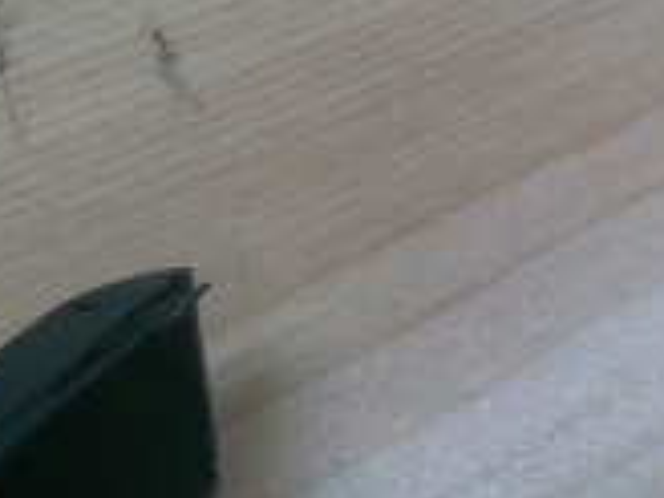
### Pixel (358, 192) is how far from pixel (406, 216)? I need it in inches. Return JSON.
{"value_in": 0.3}

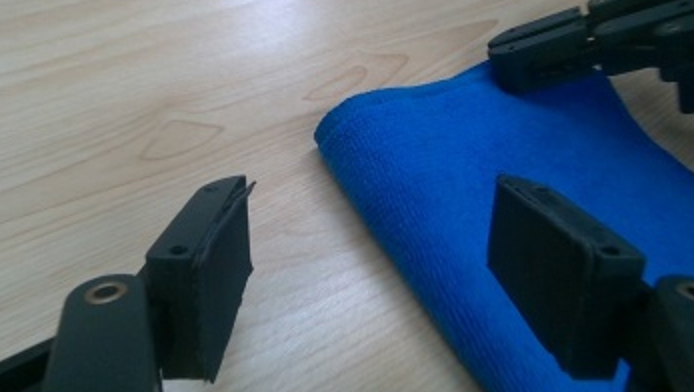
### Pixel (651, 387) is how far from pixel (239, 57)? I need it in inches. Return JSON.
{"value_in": 6.9}

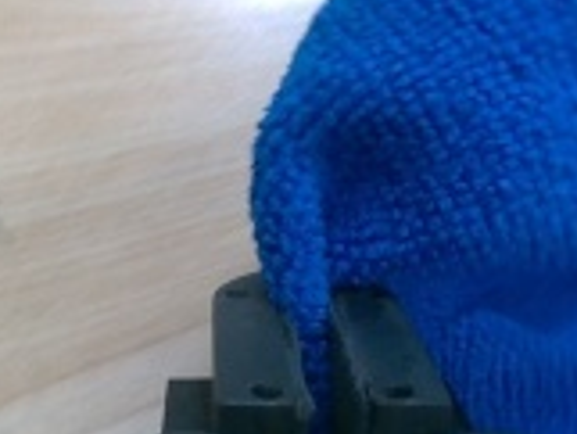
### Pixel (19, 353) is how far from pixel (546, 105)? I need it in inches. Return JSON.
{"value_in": 3.7}

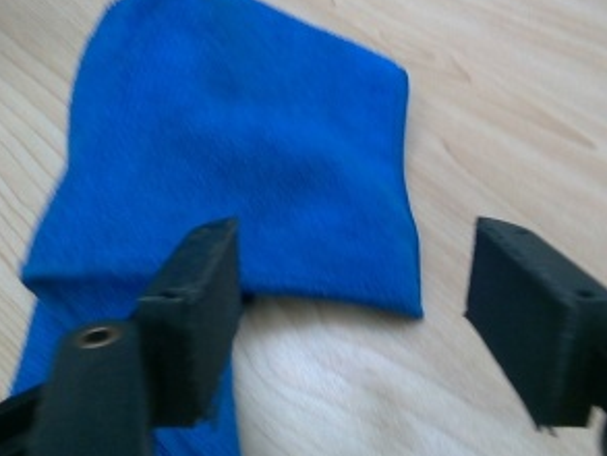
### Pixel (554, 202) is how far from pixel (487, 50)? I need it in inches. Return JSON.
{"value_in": 4.2}

